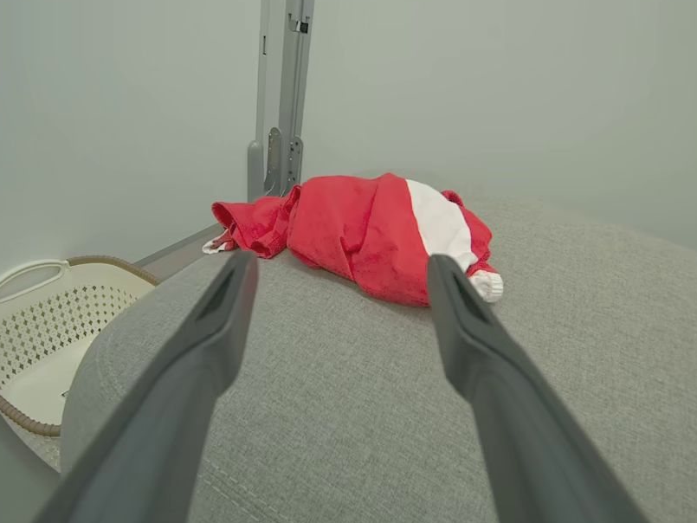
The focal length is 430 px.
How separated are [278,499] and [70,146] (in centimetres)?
58.0

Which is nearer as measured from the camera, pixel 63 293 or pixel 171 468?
pixel 171 468

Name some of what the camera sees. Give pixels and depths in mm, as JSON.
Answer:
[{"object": "garment", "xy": [364, 232], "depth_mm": 330}]

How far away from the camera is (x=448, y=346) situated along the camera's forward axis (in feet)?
0.293

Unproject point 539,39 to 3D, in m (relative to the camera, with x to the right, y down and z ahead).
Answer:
(0.323, -0.376, 0.713)

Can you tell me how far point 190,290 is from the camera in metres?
0.321

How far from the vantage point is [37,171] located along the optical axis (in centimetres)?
54.0

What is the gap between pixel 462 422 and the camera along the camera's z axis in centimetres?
24.3

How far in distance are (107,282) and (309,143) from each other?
0.569 metres

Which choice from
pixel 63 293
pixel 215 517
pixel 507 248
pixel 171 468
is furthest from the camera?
pixel 63 293

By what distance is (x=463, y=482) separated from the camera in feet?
0.720

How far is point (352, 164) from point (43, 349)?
0.709 m

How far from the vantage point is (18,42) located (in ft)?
1.496

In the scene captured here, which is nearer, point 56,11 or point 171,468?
point 171,468

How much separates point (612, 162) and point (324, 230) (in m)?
0.647

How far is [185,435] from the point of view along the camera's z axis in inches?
2.66

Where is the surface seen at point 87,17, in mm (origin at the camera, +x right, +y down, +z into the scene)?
(-343, -321, 513)

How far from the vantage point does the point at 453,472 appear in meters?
0.223
